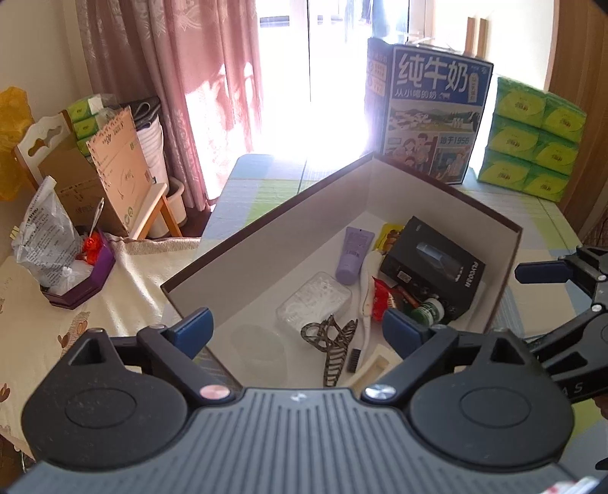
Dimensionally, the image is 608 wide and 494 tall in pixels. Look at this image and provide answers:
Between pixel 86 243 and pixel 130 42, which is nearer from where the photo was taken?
pixel 86 243

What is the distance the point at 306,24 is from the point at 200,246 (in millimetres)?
1355

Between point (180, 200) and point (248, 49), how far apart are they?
2.979ft

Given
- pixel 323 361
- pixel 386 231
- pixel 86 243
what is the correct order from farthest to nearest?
pixel 86 243, pixel 386 231, pixel 323 361

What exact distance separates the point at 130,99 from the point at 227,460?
1.771m

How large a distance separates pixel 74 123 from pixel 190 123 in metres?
0.641

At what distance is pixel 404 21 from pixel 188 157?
57.34 inches

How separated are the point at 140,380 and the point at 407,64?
0.471 m

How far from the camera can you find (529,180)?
19.59 inches

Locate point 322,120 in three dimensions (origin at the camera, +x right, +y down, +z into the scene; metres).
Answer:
(0.125, -0.690, 1.491)

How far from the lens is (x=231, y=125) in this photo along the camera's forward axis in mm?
1405

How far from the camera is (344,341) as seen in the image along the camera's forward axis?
0.987 ft

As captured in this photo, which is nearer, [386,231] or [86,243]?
[386,231]

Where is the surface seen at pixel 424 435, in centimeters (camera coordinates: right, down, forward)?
(2.5, 3.9, 4.4)

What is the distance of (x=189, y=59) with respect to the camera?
1.102 metres

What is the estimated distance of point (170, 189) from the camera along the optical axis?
1.531 metres

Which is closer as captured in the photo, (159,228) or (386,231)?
(386,231)

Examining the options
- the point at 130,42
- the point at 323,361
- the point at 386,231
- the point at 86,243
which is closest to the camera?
the point at 323,361

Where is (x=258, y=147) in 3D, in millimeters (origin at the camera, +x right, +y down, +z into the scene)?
(-229, -534, 1511)

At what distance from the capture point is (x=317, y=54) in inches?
49.76

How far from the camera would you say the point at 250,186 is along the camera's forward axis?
549mm

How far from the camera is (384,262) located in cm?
35.0

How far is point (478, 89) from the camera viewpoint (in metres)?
0.385
